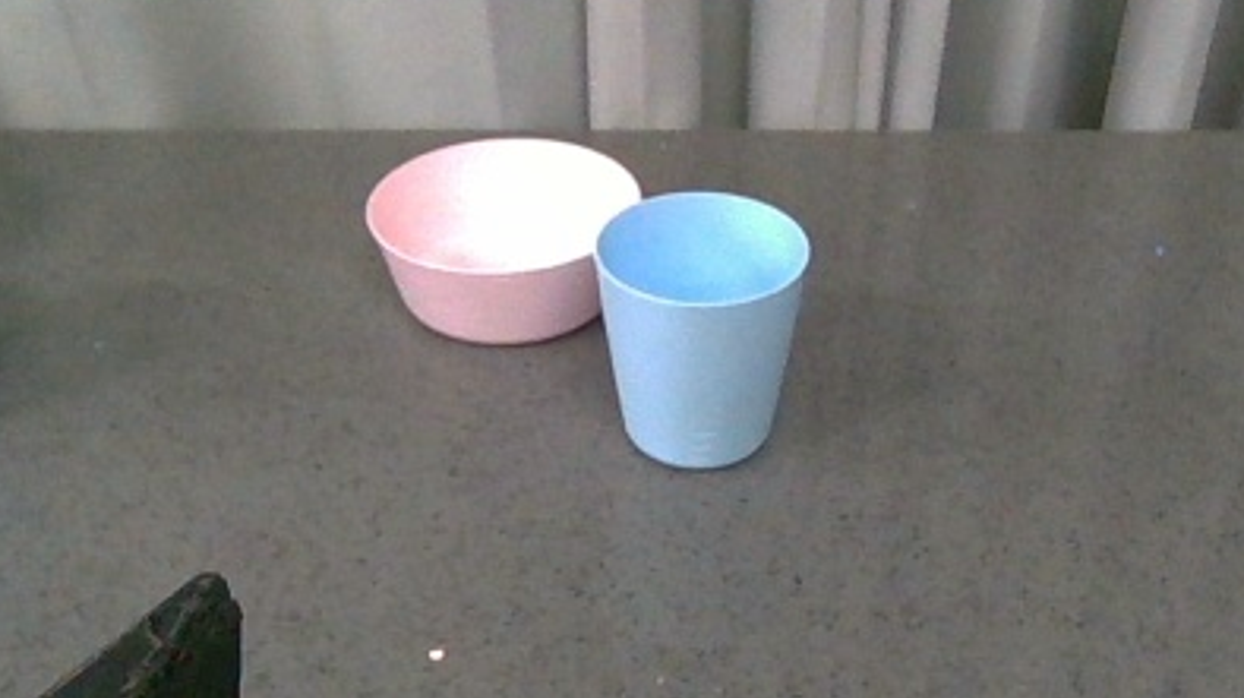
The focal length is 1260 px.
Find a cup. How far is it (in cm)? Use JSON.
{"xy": [702, 266], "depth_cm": 48.5}
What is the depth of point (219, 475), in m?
0.467
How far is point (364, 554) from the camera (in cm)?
43.3
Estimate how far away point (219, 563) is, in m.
0.429
